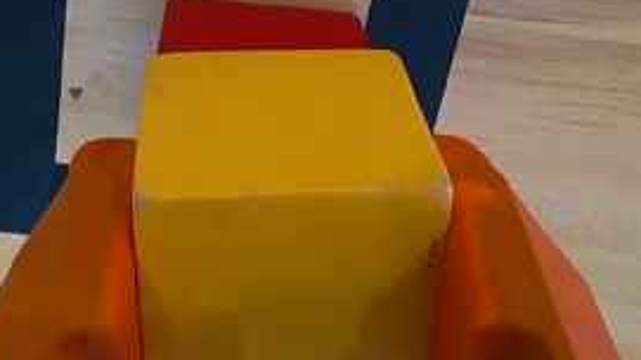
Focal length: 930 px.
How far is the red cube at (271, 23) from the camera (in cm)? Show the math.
True size ~ 4.1 cm
Opposite edges: (161, 26), (360, 21)
Size in the image = sqrt((360 - 161)**2 + (26 - 21)**2) = 199 px
Distance from the camera = focal length * true size / size in the image = 930 * 4.1 / 199 = 19.2 cm
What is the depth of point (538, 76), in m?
0.20
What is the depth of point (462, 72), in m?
0.20
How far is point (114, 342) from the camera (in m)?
0.10
